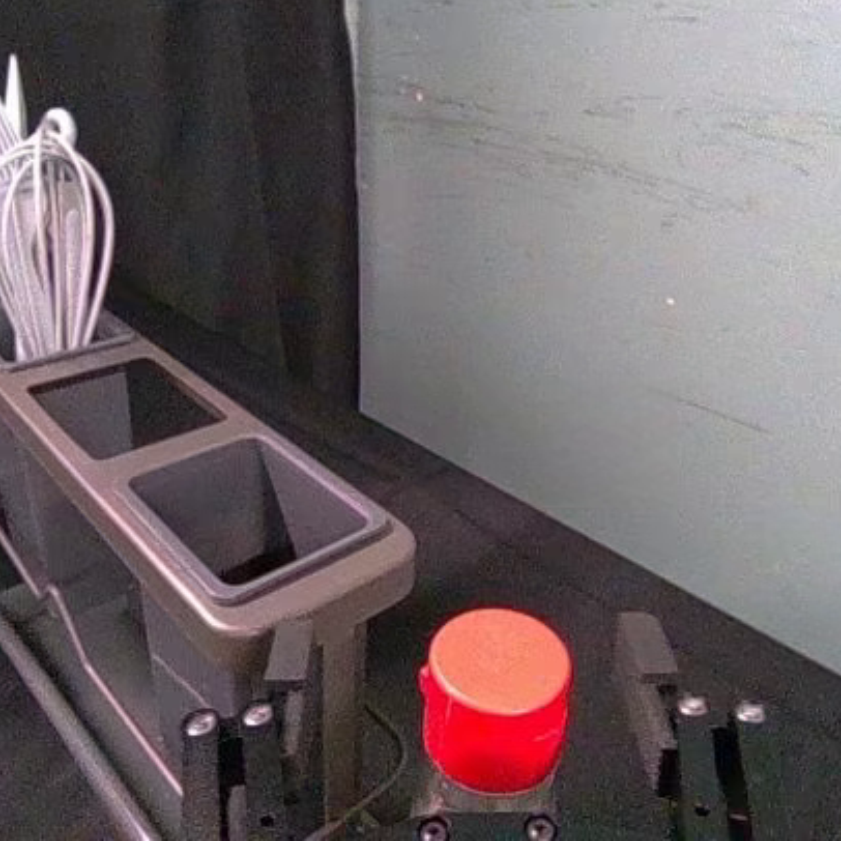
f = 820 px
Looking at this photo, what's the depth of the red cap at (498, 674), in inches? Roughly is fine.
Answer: 6 inches
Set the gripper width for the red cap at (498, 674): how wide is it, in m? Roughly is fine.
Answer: 0.03 meters
